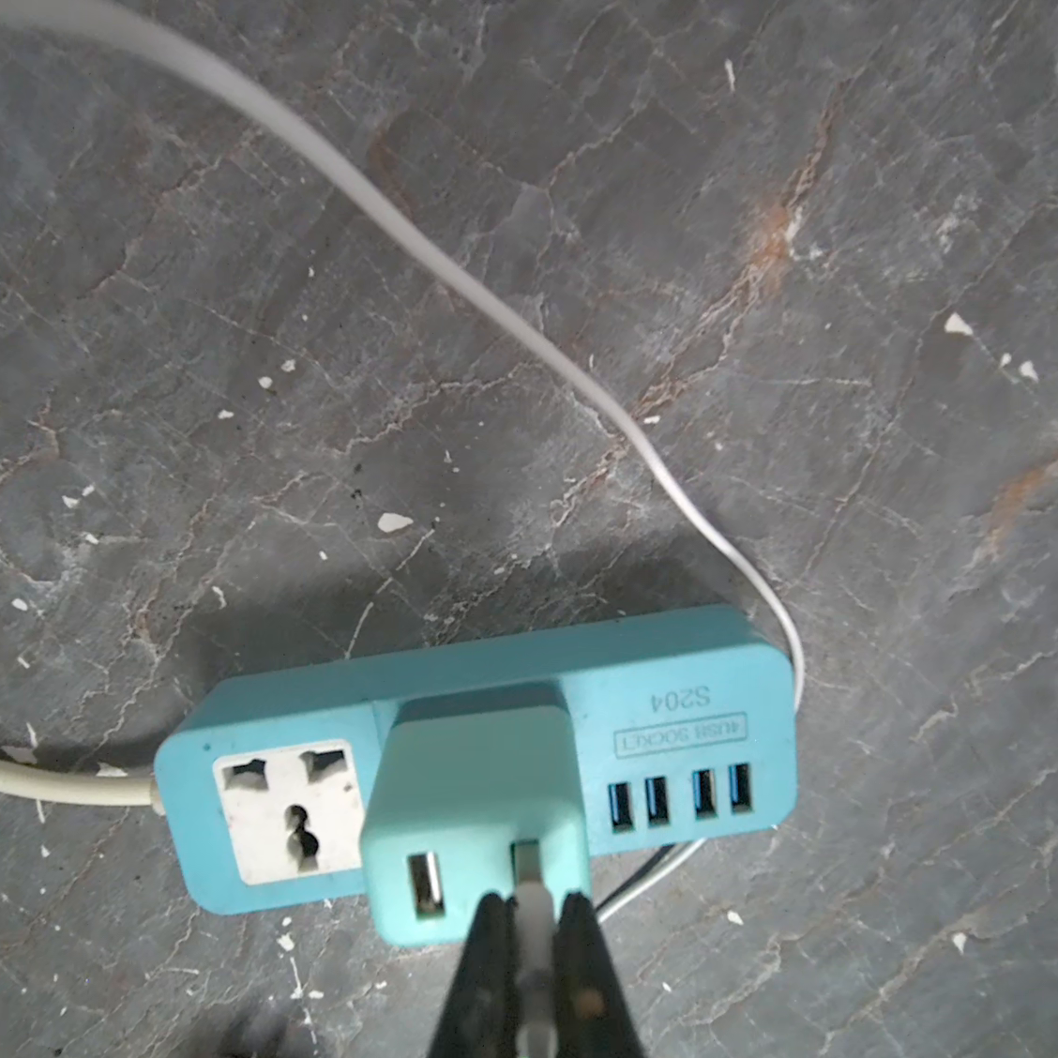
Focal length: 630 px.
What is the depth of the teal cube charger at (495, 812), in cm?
11.1
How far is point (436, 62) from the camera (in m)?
0.15
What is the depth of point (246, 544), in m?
0.17
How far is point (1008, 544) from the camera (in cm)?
18.6
